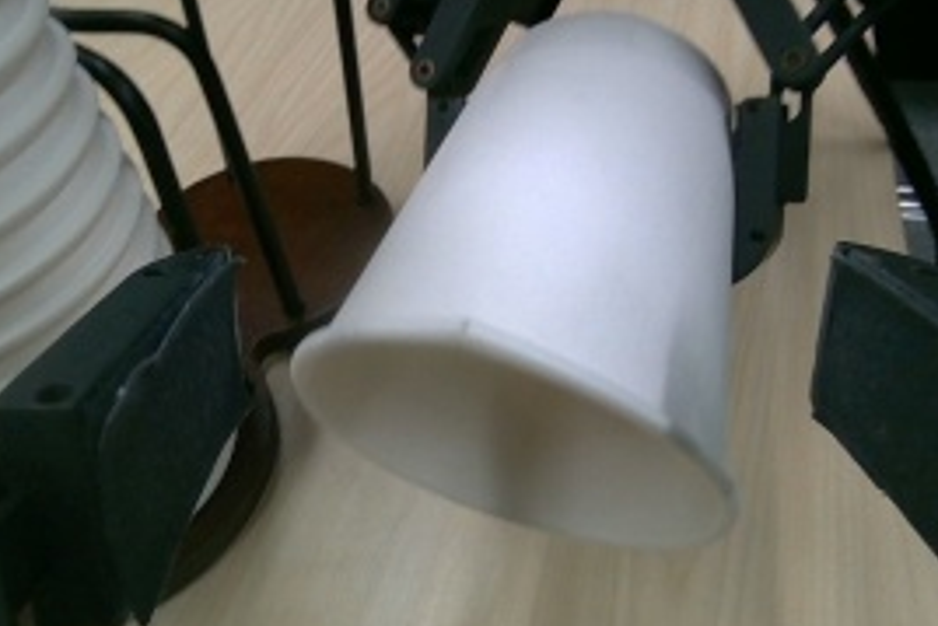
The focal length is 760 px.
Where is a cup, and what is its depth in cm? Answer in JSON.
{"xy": [491, 340], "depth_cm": 10.3}
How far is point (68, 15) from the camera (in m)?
0.197
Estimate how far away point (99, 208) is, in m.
0.163
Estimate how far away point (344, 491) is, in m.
0.236
